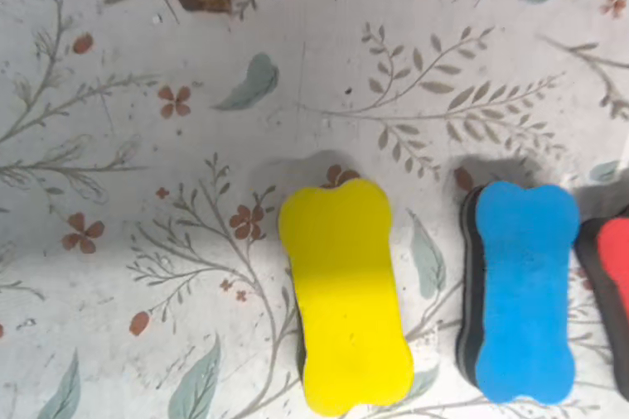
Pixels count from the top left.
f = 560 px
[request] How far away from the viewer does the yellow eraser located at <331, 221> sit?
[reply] 7.4 in.
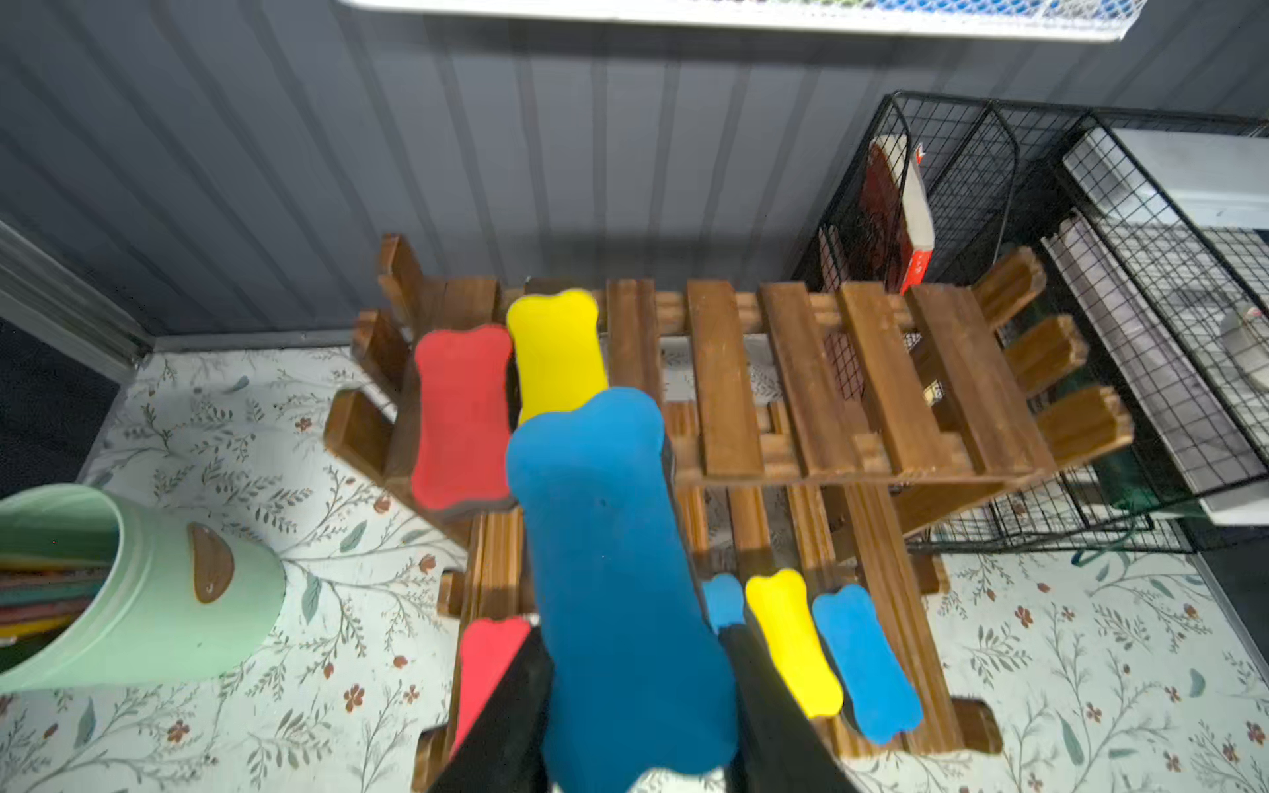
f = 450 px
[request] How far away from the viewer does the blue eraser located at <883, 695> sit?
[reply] 9.4 in.
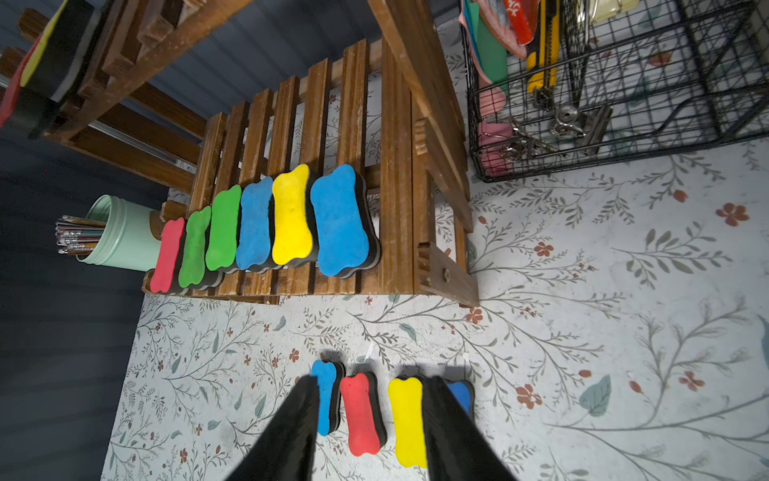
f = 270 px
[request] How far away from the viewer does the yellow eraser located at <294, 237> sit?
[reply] 7.8 in.
